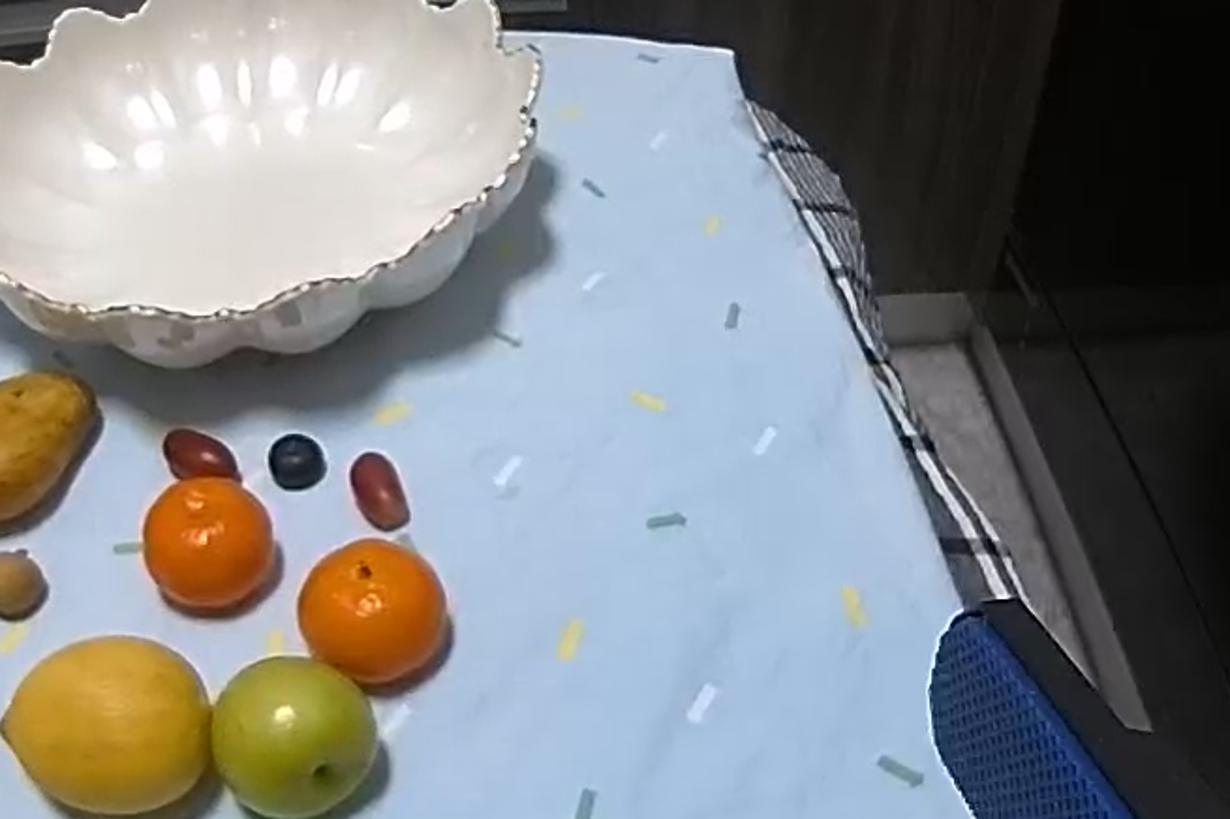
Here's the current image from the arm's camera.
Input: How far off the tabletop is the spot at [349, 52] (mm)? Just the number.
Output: 31
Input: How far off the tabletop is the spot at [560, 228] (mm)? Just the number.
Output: 0
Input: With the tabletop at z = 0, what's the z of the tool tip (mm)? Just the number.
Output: 215
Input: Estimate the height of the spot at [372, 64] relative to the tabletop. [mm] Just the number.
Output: 28
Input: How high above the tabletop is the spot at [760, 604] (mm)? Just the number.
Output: 0
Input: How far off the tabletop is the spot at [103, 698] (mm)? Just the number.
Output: 45
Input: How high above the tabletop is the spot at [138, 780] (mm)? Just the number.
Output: 30
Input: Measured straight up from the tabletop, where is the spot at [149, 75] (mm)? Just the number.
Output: 31
